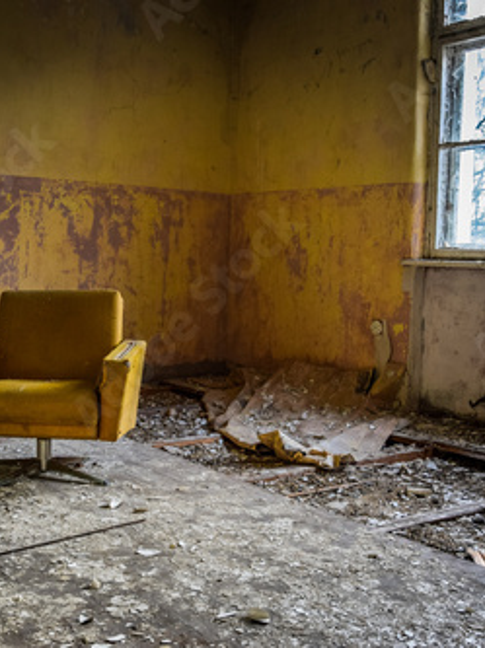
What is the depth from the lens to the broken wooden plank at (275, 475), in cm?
382.2
